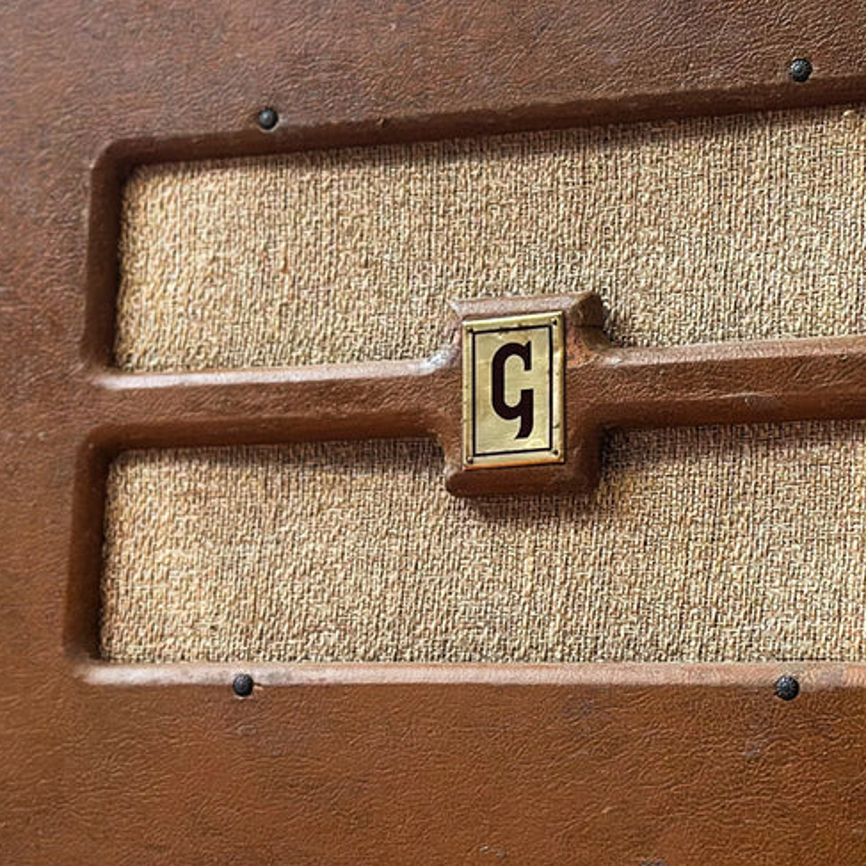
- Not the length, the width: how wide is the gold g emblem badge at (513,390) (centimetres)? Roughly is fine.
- about 4 centimetres
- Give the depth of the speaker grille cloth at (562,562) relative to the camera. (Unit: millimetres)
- about 1280 millimetres
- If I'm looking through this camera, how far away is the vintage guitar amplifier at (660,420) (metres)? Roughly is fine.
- about 1.27 metres
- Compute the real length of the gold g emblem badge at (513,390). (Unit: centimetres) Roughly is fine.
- about 6 centimetres
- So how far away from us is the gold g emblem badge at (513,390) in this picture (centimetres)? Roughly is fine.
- about 128 centimetres
